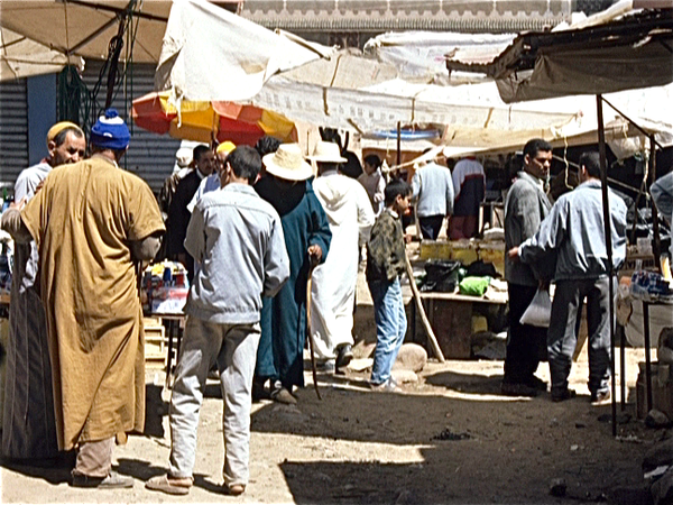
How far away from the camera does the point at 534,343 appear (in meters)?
9.59

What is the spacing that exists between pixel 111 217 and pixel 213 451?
1951 millimetres

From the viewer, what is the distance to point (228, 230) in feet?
19.6

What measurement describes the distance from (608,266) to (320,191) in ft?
9.93

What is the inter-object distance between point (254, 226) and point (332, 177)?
173 inches

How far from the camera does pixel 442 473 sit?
6.79 m

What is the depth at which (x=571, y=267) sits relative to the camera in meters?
8.76

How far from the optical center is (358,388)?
970cm

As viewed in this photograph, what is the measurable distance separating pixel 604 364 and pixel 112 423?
4.34 m

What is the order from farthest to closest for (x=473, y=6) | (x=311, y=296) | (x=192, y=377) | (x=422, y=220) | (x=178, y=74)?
(x=473, y=6)
(x=422, y=220)
(x=311, y=296)
(x=178, y=74)
(x=192, y=377)

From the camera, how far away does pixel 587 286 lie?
8797mm

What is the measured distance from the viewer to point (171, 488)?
6031 mm

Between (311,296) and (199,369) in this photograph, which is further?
(311,296)

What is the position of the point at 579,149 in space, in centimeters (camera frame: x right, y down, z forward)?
(398, -168, 1878)

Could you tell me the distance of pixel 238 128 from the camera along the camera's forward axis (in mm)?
14164

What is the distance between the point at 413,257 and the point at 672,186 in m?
9.10

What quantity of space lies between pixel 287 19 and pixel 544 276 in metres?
14.3

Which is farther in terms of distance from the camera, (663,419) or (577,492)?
(663,419)

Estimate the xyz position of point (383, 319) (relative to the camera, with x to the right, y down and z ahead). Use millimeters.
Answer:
(388, 557, 9555)

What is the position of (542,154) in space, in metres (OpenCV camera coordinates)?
(1.68, -0.80, 9.34)

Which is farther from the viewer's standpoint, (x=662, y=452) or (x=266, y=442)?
(x=266, y=442)

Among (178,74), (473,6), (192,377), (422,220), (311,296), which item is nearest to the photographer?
(192,377)

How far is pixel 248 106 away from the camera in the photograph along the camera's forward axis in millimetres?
13195
